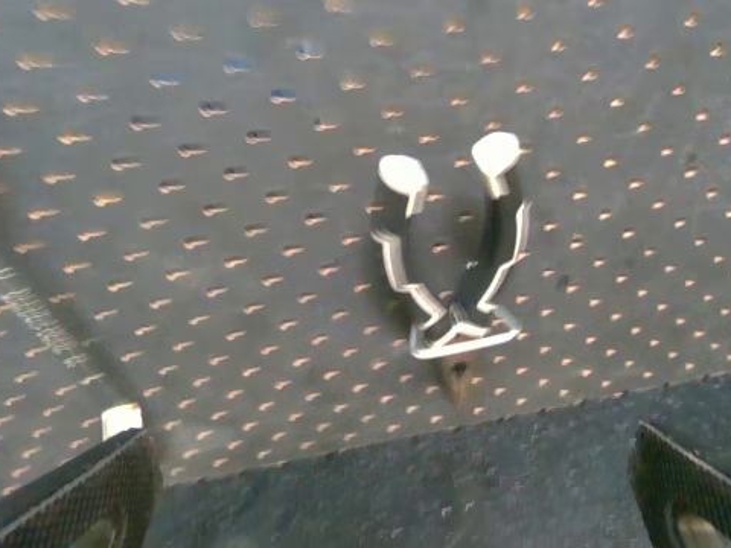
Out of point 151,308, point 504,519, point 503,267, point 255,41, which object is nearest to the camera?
point 255,41

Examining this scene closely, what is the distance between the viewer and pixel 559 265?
232mm

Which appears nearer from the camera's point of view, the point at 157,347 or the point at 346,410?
the point at 157,347

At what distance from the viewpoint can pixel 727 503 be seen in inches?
2.59

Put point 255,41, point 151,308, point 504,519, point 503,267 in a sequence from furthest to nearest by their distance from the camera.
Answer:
point 504,519 > point 151,308 > point 503,267 > point 255,41

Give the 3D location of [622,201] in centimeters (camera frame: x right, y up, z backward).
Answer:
(11.5, 3.2, -21.6)

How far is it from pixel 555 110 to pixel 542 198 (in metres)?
0.037

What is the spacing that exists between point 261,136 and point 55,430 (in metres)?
0.198

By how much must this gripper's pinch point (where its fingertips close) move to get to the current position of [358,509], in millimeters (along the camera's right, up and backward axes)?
(-7, -92, -171)

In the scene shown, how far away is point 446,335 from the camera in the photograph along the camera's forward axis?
0.214 metres

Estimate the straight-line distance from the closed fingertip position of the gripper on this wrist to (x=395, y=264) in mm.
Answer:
97

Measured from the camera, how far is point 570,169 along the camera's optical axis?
205 millimetres

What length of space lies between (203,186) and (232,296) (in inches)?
2.11

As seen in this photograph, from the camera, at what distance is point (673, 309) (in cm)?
25.5

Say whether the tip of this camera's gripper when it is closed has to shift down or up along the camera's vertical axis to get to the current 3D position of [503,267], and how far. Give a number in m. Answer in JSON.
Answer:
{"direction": "up", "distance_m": 0.039}

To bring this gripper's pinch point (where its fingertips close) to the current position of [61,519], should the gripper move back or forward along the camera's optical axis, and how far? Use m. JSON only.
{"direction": "back", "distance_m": 0.020}

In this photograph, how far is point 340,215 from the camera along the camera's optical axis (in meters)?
0.209

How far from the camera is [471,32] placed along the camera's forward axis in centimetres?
17.3

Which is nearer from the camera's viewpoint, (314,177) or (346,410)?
(314,177)

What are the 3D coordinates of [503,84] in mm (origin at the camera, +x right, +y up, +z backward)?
(52, 71, -184)

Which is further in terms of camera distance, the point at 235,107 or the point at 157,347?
the point at 157,347

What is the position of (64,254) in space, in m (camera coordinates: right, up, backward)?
(-0.125, 0.008, -0.208)

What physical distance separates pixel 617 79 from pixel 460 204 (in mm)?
76

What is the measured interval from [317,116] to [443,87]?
0.159 ft

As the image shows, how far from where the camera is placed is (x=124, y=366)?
244 mm

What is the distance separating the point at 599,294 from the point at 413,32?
0.156 metres

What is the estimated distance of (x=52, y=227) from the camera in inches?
7.92
